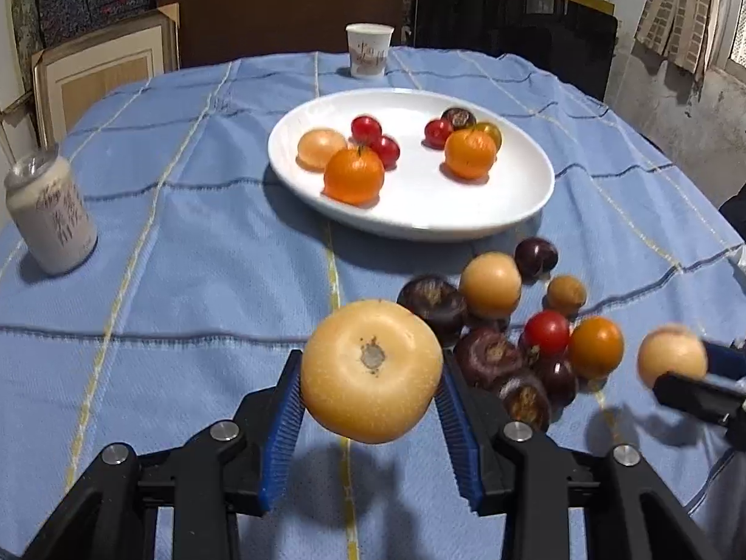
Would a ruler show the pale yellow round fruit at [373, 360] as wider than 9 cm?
nope

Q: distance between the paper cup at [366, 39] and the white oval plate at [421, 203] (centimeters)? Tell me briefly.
About 34.6 cm, straight-line.

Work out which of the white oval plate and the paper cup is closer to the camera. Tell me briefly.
Going with the white oval plate.

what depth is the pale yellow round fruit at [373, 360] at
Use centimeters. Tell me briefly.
About 10.0 cm.

